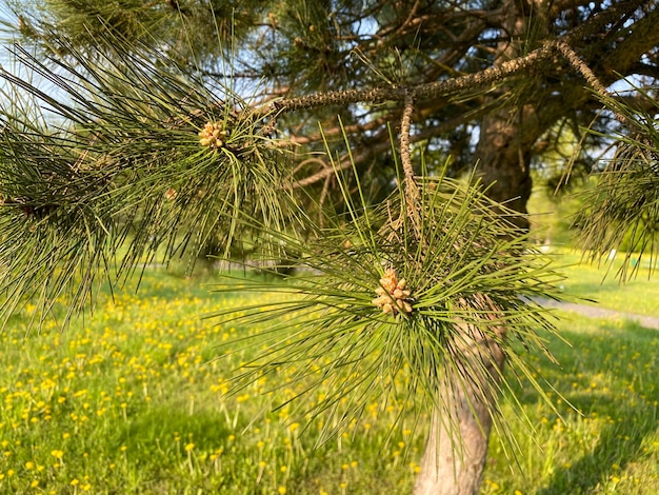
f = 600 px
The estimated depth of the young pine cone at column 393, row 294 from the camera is 477 millimeters.
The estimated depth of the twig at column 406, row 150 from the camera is 587 millimeters.
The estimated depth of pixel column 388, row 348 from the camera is 474 millimeters.
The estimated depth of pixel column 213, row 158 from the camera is 583 millimeters.
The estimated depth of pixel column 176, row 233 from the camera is 660 millimeters.
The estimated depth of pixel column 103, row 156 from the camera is 625 millimeters.
